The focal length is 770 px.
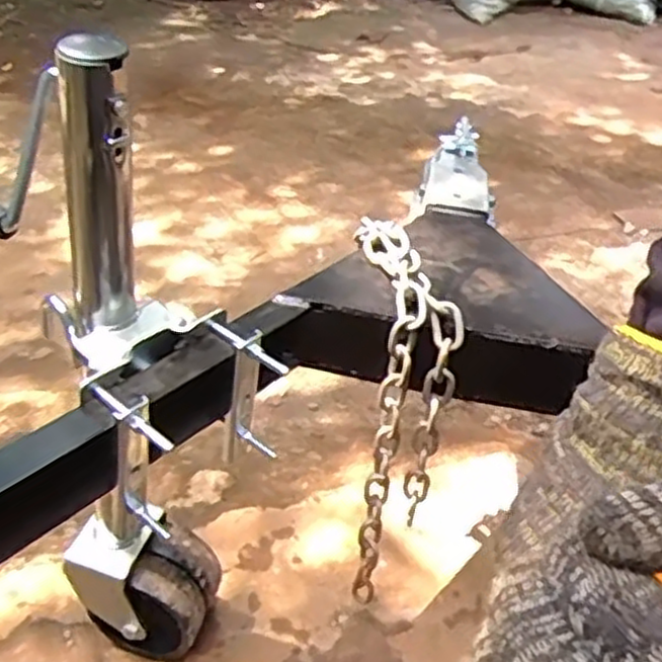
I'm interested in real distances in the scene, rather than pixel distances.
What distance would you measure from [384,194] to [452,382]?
1666 mm

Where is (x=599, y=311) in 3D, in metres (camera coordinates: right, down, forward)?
(0.646, -0.049, 1.891)

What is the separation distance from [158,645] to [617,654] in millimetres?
896

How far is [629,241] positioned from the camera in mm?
2238

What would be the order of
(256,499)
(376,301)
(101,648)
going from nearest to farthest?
(376,301) → (101,648) → (256,499)

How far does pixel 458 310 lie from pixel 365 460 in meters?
0.600

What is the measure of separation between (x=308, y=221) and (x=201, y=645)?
1.417 m

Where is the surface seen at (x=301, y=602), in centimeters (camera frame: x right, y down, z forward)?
(-4.2, 37.7, 108.8)

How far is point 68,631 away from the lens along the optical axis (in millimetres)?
1025

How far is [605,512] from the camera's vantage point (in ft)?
0.630

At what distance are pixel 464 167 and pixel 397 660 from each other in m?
0.673

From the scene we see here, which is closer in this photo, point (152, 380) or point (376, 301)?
point (152, 380)

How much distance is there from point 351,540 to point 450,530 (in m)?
0.157

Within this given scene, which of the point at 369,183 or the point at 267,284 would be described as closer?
the point at 267,284

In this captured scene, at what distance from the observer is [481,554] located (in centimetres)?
117.2

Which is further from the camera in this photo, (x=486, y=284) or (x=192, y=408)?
(x=486, y=284)

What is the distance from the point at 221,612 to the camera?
1058 mm

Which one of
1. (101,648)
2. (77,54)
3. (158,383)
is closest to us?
(77,54)

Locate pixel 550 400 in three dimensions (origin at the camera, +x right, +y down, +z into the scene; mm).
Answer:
(235, 74, 847)

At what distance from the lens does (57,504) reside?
0.639 m

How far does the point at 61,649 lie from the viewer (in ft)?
3.298

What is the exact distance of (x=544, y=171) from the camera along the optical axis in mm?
2713

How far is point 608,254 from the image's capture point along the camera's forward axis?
2.147 meters
